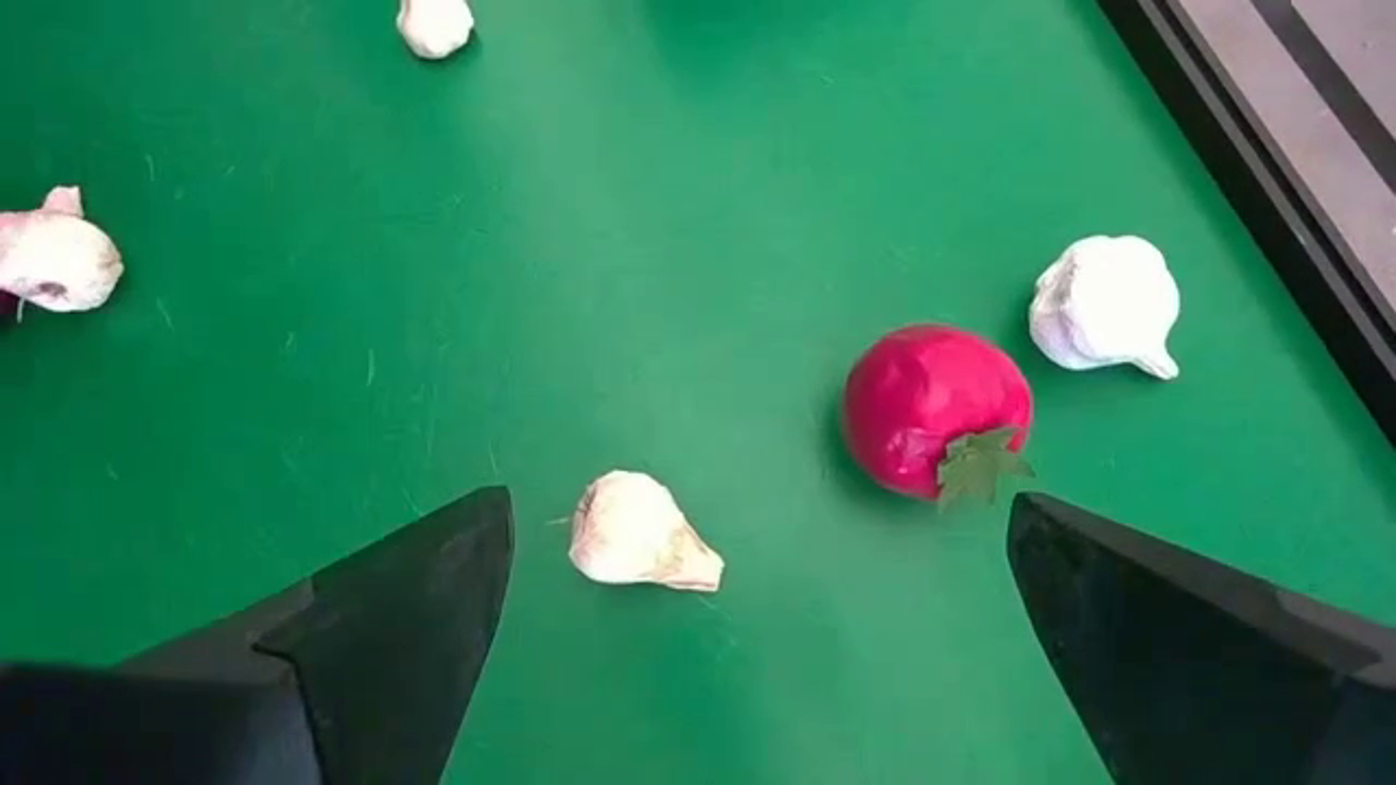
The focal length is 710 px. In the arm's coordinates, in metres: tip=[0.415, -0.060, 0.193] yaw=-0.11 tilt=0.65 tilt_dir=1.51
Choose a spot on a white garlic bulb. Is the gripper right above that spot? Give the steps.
White garlic bulb: pixel (59, 258)
Spot straight below the gripper: (744, 575)
Offset right in the picture ≈ -0.291 m
Offset up in the picture ≈ 0.129 m
Picture right, in the arm's axes = (cos(yaw), sin(yaw)) = (cos(-0.11), sin(-0.11)) = (0.994, -0.110)
Picture up, in the arm's axes = (-sin(yaw), cos(yaw)) = (0.110, 0.994)
Move = offset right × picture right + offset up × picture up = -0.291 × (0.994, -0.110) + 0.129 × (0.110, 0.994) = (-0.275, 0.160) m
Target = tip + move = (0.415, -0.060) + (-0.275, 0.160) = (0.140, 0.100) m
Length of the move = √((-0.275)² + 0.160²) = 0.318 m
Lined up (within 0.02 m)? 0.318 ≥ 0.02, so no
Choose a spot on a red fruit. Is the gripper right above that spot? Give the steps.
Red fruit: pixel (939, 395)
Spot straight below the gripper: (744, 575)
Offset right in the picture ≈ 0.068 m
Offset up in the picture ≈ 0.058 m
Picture right, in the arm's axes = (cos(yaw), sin(yaw)) = (cos(-0.11), sin(-0.11)) = (0.994, -0.110)
Picture up, in the arm's axes = (-sin(yaw), cos(yaw)) = (0.110, 0.994)
Move = offset right × picture right + offset up × picture up = 0.068 × (0.994, -0.110) + 0.058 × (0.110, 0.994) = (0.074, 0.050) m
Target = tip + move = (0.415, -0.060) + (0.074, 0.050) = (0.489, -0.010) m
Length of the move = √(0.074² + 0.050²) = 0.089 m
Lined up (within 0.02 m)? 0.089 ≥ 0.02, so no
